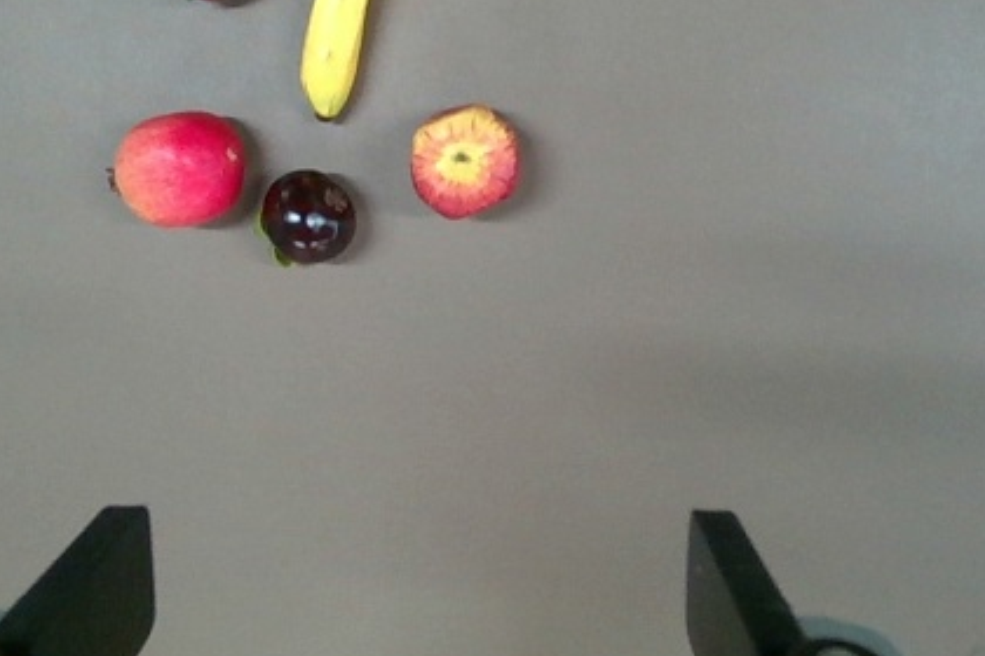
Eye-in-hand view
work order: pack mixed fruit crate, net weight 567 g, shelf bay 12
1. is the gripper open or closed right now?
open
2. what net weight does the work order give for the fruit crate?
the net weight is 567 g.
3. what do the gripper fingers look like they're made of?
dark plastic or rubber
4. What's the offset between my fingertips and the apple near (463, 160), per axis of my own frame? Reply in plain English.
The apple near (463, 160) is 0.2 cm to the right, 6.1 cm up and 38.2 cm forward.
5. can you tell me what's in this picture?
a few pieces of fruit, including a yellow banana, a pinkish-red round one, a dark shiny round one and a red and yellow one, lie on a plain grey surface in front of two dark gripper fingers.
